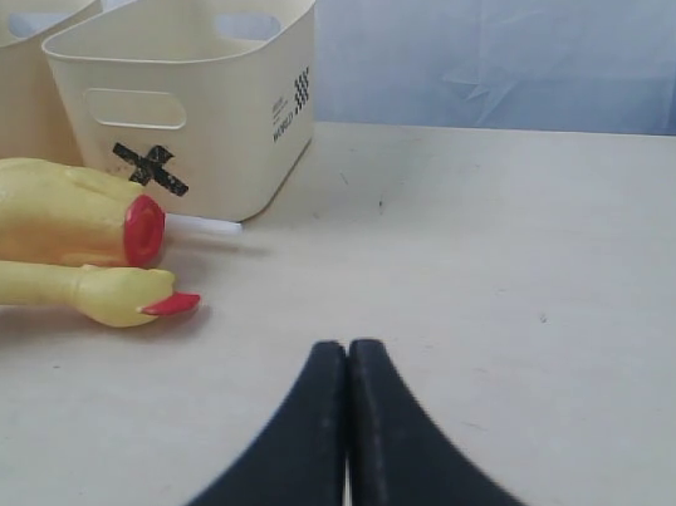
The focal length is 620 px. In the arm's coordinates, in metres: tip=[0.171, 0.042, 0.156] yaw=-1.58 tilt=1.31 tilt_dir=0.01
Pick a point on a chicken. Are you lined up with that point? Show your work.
Chicken: at (15, 209)
Where the gripper would land if lowered vertically: below the picture
Gap right in the picture ≈ -0.219 m
Gap up in the picture ≈ 0.260 m
Picture right, in the arm's axes = (cos(yaw), sin(yaw)) = (cos(-1.58), sin(-1.58)) = (-0.009, -1.000)
Picture up, in the arm's axes = (-sin(yaw), cos(yaw)) = (1.000, -0.009)
Move = gap right × picture right + gap up × picture up = -0.219 × (-0.009, -1.000) + 0.260 × (1.000, -0.009) = (0.262, 0.217) m
Target = tip + move = (0.171, 0.042) + (0.262, 0.217) = (0.433, 0.259) m
Distance to move = √(0.262² + 0.217²) = 0.340 m
Lined up (within 0.02 m)? 0.340 ≥ 0.02, so no
